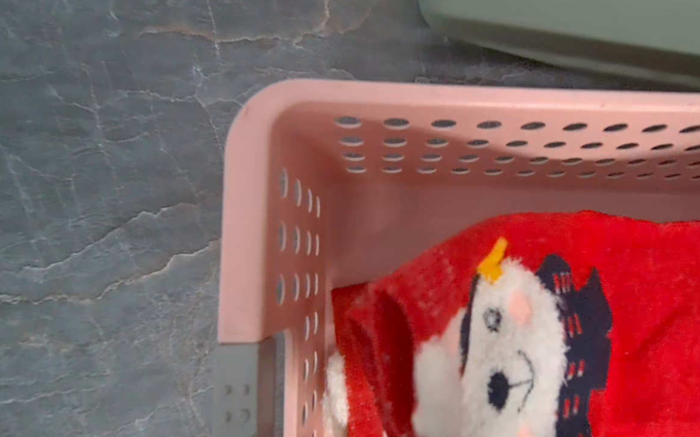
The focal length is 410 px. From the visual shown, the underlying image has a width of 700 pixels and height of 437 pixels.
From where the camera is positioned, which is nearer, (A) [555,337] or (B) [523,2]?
(A) [555,337]

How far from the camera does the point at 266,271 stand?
4.41 inches

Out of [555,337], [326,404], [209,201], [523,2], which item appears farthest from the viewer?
[209,201]

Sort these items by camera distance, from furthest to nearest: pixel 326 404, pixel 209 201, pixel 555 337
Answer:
pixel 209 201, pixel 326 404, pixel 555 337

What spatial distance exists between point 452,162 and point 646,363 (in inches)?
3.91

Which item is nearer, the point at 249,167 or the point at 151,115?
the point at 249,167

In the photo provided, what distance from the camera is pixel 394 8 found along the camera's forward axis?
0.21m

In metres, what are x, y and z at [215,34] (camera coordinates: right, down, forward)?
(-0.058, -0.078, 0.211)

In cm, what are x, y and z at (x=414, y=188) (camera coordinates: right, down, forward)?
(3.2, -1.3, 19.1)

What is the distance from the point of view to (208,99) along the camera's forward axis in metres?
0.21

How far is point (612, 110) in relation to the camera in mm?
115

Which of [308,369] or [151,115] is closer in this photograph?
[308,369]

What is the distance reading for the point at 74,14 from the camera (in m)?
0.21

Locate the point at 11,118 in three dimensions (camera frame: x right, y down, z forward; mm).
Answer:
(-137, -38, 212)

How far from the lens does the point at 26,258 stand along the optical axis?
8.04 inches

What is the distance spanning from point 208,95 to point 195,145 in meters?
0.02

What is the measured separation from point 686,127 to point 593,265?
0.208ft

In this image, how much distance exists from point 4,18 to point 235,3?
92 millimetres

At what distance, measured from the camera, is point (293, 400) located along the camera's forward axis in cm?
13.5

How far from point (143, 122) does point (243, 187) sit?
0.12m

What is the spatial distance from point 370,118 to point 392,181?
64 mm

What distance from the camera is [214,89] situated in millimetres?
208

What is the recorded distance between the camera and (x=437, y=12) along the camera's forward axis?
17.2cm
